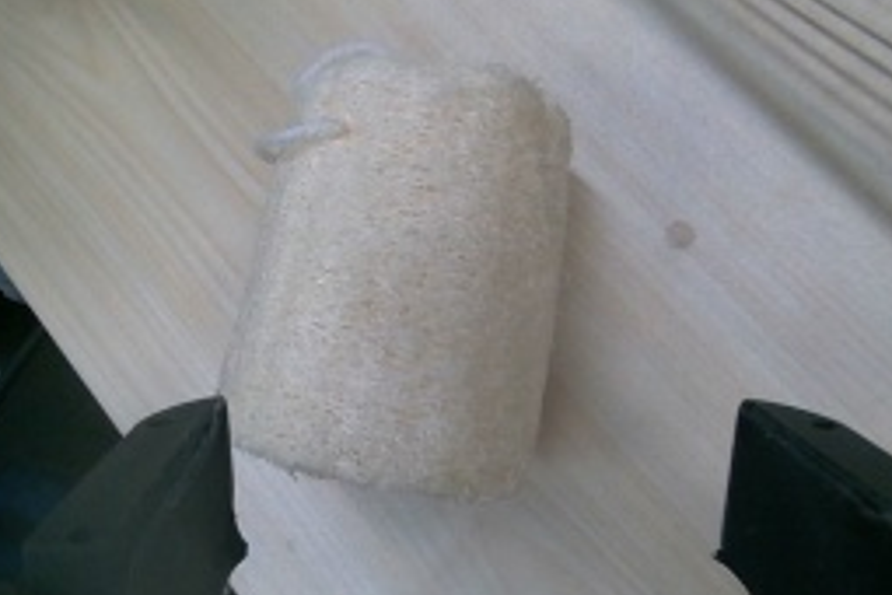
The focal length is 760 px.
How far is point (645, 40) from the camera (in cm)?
17.3
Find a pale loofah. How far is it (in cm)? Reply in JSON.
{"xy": [383, 372], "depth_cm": 13.4}
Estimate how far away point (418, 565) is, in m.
0.197
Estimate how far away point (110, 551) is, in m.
0.066
